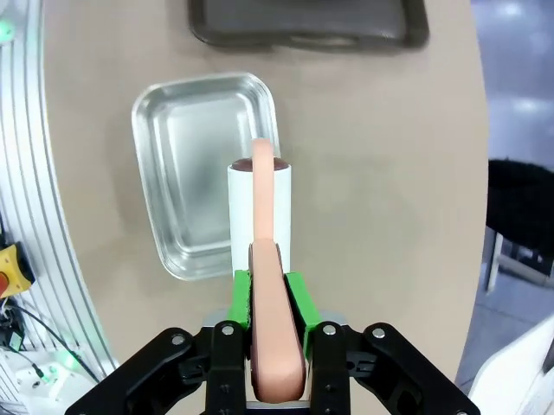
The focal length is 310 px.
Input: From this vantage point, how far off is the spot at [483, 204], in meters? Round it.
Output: 0.43 m.
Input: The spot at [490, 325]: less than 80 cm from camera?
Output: No.
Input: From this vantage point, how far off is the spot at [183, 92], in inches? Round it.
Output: 11 in.
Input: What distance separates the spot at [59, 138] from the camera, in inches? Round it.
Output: 11 in.
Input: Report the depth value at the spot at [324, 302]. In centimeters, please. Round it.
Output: 40 cm.
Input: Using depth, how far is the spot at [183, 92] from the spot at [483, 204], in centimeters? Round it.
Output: 46 cm.
